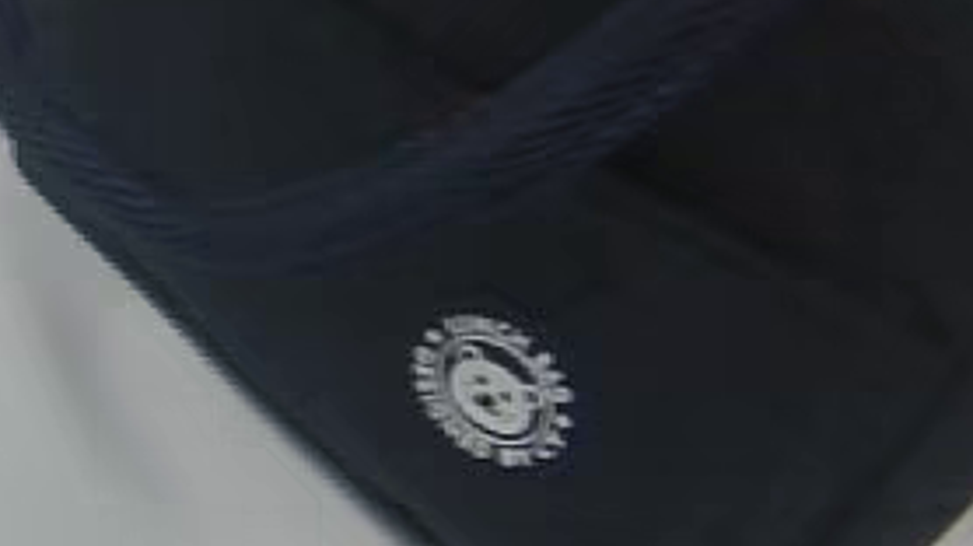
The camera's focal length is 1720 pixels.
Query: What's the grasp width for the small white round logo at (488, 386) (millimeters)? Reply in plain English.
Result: The small white round logo at (488, 386) measures 32 millimeters across.
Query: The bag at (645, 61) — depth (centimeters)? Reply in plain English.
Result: In this image, the depth of the bag at (645, 61) is roughly 24.5 centimeters.
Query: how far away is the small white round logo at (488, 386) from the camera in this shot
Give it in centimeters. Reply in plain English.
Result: Seen from the camera, the small white round logo at (488, 386) lies at a depth of 31.0 centimeters.
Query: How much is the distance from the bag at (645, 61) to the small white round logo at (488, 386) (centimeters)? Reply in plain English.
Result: The distance separating the bag at (645, 61) and the small white round logo at (488, 386) is roughly 8.2 centimeters.
